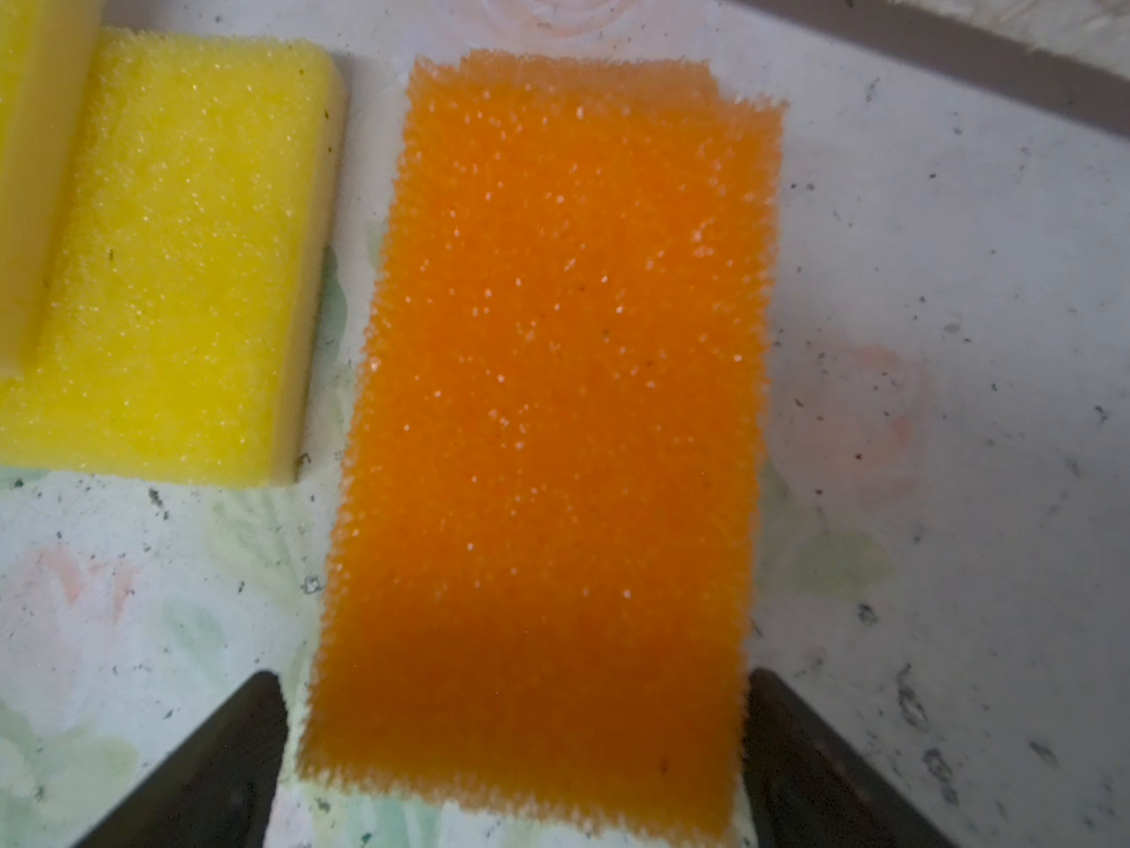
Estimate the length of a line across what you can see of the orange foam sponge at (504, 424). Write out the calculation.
True span ≈ 6.7 cm
Edge pixels: (358, 401), (756, 464)
Span in pixels = √((756 - 358)² + (464 - 401)²) = 403 px
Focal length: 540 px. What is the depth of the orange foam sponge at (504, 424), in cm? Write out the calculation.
Depth = focal length · true span / span in pixels = 540 · 6.7 / 403 = 9.0 cm
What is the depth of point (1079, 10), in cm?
10.3
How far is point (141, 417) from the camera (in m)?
0.133
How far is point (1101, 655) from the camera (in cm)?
14.0
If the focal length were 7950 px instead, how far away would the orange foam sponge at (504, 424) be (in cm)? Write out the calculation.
Depth = focal length · true span / span in pixels = 7950 · 6.7 / 403 = 132.2 cm
